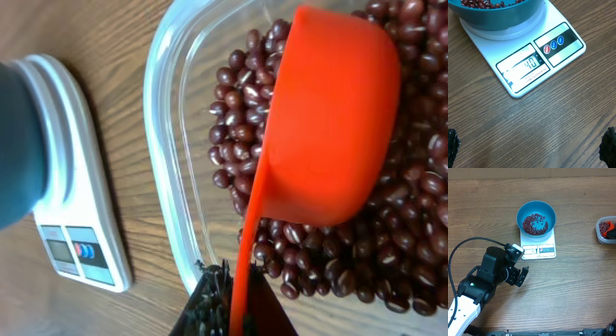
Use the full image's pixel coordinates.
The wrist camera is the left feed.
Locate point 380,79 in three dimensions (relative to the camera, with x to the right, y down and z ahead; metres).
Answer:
(0.039, -0.022, 0.086)

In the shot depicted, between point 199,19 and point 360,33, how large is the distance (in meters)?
0.044

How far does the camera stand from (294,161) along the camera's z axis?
3.46 inches

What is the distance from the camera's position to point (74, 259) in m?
0.355

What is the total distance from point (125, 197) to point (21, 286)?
42.5 cm

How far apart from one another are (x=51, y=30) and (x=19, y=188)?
0.158 meters

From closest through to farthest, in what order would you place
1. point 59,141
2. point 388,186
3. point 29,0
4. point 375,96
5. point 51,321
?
point 375,96 → point 388,186 → point 59,141 → point 29,0 → point 51,321

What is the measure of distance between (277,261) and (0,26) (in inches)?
18.66

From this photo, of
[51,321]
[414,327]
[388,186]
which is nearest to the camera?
[388,186]

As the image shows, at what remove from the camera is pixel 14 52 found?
1.372 feet

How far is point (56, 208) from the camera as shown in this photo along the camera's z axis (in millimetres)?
334

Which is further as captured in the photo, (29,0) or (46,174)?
(29,0)

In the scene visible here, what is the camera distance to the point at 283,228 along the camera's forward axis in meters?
0.128

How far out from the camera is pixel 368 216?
0.368 feet

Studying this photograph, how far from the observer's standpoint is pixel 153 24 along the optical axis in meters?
0.226

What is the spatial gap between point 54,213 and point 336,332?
0.935ft

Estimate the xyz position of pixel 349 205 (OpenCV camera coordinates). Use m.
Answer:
(0.033, 0.010, 0.093)

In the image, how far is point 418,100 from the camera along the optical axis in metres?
0.101

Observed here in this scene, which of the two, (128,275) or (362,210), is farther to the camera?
(128,275)

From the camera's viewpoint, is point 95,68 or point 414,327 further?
point 95,68

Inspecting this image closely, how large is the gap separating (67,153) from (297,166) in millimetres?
249

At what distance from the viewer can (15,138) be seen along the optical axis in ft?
0.864

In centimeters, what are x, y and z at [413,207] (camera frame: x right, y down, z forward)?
(5.8, 1.2, 10.5)
